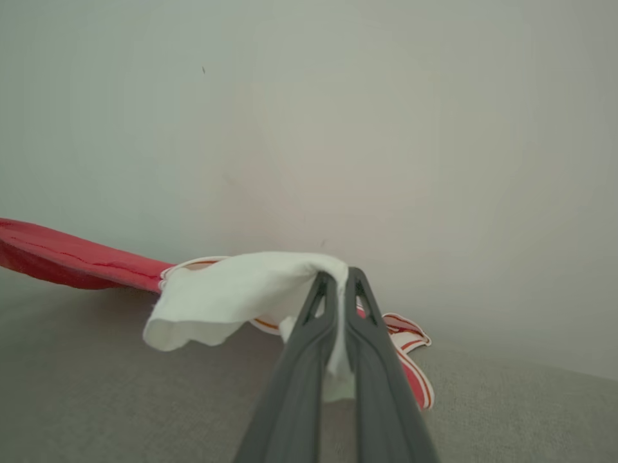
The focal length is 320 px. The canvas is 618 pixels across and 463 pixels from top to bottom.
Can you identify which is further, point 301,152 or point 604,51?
point 301,152

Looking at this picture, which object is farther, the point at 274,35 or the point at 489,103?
the point at 274,35

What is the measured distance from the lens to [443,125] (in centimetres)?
36.9

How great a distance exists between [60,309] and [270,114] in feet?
1.175

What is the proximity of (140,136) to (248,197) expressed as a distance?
231 millimetres

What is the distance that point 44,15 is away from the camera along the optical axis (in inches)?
23.89

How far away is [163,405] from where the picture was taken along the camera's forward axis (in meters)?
0.248

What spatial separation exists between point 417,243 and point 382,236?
0.049m

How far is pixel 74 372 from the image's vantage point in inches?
11.40

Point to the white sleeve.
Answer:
[235,296]

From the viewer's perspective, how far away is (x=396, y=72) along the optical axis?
0.377m

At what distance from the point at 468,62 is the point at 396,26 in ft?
0.296

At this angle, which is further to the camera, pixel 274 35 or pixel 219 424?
pixel 274 35

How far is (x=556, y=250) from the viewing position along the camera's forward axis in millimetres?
347

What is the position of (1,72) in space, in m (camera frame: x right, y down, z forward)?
(-0.625, -0.323, 0.705)

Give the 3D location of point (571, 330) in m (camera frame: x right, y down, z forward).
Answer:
(0.340, 0.128, 0.363)

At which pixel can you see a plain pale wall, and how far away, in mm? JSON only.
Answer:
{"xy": [384, 128], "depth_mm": 401}

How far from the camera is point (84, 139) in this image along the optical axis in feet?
2.162

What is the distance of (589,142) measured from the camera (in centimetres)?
30.6
